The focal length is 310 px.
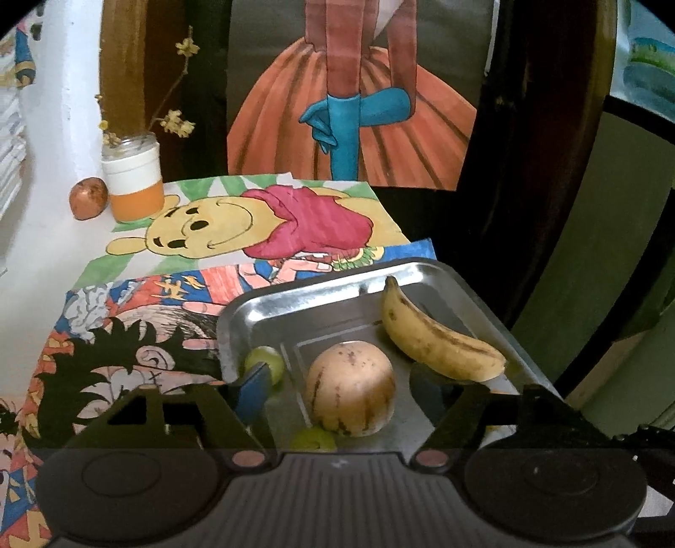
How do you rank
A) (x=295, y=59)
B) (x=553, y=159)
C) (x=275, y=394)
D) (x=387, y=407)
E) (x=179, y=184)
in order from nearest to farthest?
(x=387, y=407)
(x=275, y=394)
(x=179, y=184)
(x=295, y=59)
(x=553, y=159)

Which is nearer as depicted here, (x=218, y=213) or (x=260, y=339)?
(x=260, y=339)

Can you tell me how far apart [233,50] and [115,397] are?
64.7 centimetres

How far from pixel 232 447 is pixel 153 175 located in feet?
1.303

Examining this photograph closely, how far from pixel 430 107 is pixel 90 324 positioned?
77.4cm

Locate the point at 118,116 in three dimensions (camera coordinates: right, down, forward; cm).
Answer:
(-33.2, -26.4, 32.4)

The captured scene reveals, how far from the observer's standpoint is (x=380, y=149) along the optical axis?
0.691 metres

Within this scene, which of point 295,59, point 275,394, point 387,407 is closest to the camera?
point 387,407

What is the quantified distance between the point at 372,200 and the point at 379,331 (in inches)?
10.61

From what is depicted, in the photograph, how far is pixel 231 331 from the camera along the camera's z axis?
0.217m

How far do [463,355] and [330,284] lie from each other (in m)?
0.122

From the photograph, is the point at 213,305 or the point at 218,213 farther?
the point at 218,213

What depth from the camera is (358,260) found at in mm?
288

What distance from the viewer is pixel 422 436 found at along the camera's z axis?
6.90 inches

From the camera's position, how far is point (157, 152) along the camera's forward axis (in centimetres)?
33.0

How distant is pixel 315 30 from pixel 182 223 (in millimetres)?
494

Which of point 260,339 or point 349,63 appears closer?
point 260,339

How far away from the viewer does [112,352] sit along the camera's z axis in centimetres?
19.6

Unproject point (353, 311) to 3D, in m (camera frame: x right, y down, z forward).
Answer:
(0.010, 0.015, 0.253)

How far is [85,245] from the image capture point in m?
0.303

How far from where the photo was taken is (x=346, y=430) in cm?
15.1

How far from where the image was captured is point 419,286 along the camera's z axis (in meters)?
0.277

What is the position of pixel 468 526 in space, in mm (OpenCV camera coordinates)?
(21, 39, 38)
